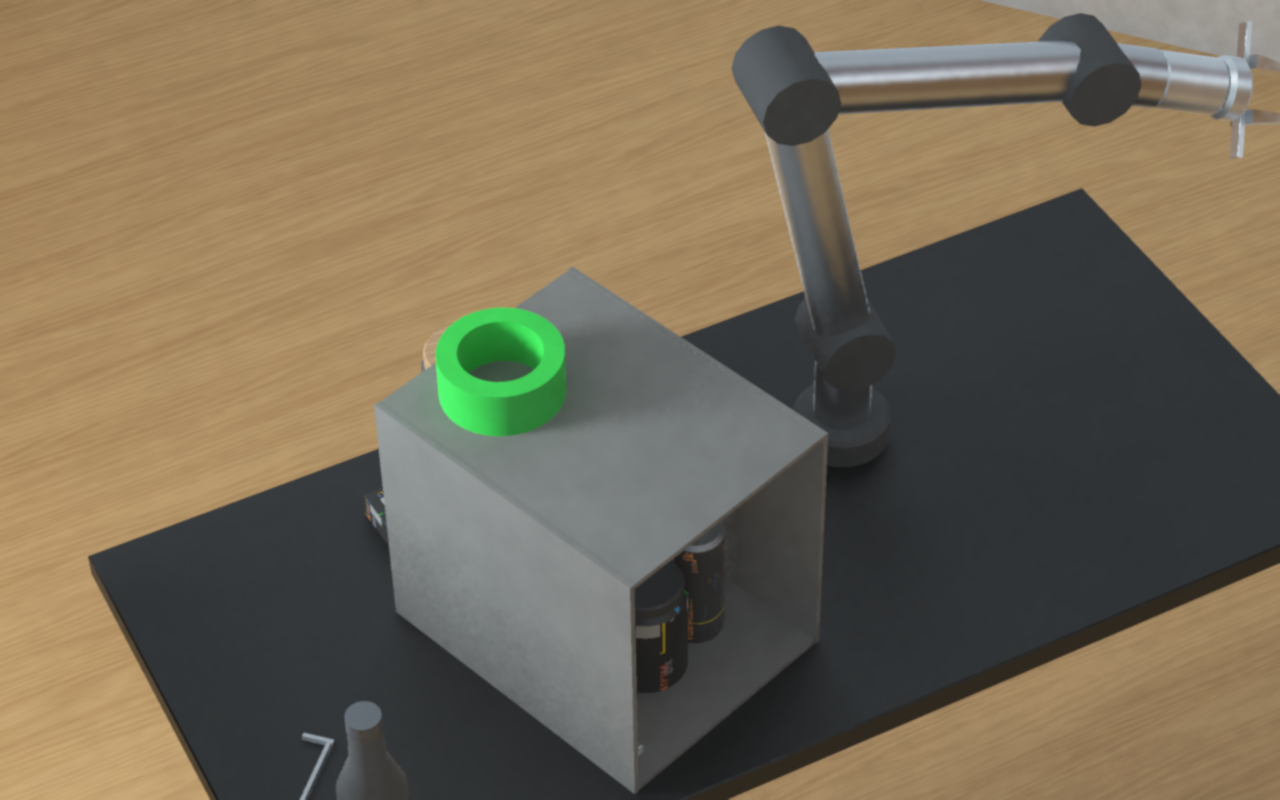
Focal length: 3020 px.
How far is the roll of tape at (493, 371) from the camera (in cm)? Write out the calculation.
Physical size ~ 11.1 cm
Edges: (437, 371), (565, 371)
Size in the image = 565 - 437 = 128 px
Depth = focal length * physical size / size in the image = 3020 * 11.1 / 128 = 261.9 cm
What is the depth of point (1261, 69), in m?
2.87
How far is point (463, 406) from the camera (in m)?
2.61
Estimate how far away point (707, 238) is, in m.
4.58
